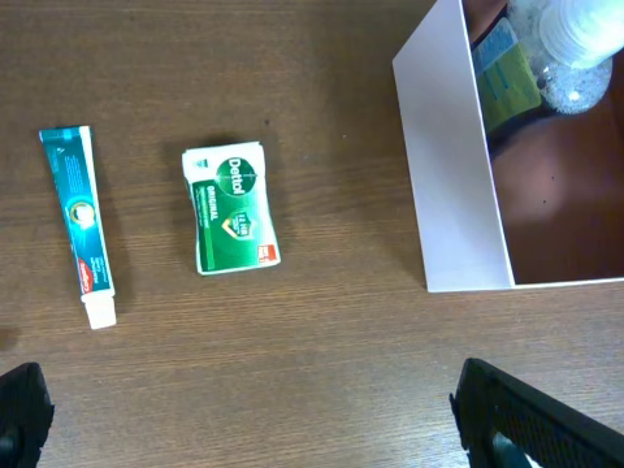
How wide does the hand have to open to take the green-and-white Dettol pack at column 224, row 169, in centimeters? 4.8 centimeters
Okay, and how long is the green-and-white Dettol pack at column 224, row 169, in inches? 3.3 inches
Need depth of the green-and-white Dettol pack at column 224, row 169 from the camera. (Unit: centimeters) 28.6 centimeters
